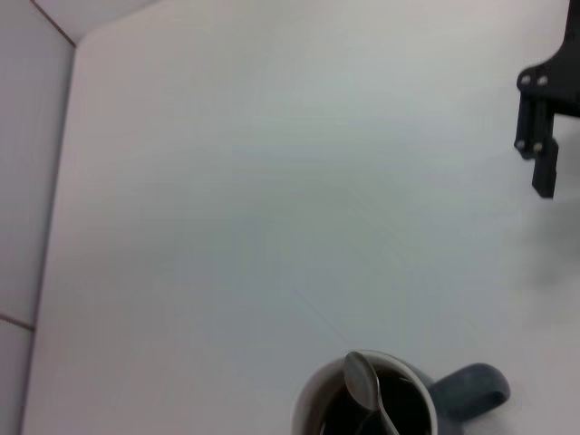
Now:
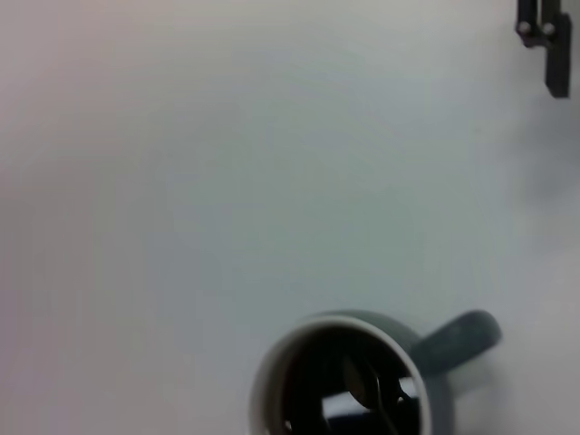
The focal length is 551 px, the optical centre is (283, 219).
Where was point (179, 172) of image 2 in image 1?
[259, 249]
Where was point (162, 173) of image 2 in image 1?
[246, 249]
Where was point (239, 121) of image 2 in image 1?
[312, 215]
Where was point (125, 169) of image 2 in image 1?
[217, 243]
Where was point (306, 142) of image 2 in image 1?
[363, 236]
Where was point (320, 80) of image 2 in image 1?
[379, 191]
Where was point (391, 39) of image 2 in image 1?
[437, 166]
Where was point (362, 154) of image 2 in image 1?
[406, 249]
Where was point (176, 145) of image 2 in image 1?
[260, 229]
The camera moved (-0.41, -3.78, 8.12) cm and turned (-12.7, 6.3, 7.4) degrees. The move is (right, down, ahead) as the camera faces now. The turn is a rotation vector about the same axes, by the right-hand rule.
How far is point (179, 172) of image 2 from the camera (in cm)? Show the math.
Match in image 1: (259, 249)
Lens distortion: small
Corrected for the turn = (259, 249) rotated by (12.7, -6.3, -7.4) degrees = (193, 133)
Shift in y = 133 - 172 = -39 px
Pixels from centre = 133 - 219 = -86 px
Depth = (focal length · move down - pixels from centre · move ahead) / shift = (551 · (-3.78) - (-86) · 8.12) / (-39) = (-2082.78 - (-698.32)) / (-39) = -1384.46 / (-39) = 35.5 cm
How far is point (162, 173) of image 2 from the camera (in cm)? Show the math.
Match in image 1: (246, 249)
Lens distortion: small
Corrected for the turn = (246, 249) rotated by (12.7, -6.3, -7.4) degrees = (180, 134)
Shift in y = 134 - 173 = -39 px
Pixels from centre = 134 - 219 = -85 px
Depth = (focal length · move down - pixels from centre · move ahead) / shift = (551 · (-3.78) - (-85) · 8.12) / (-39) = (-2082.78 - (-690.2)) / (-39) = -1392.58 / (-39) = 35.7 cm
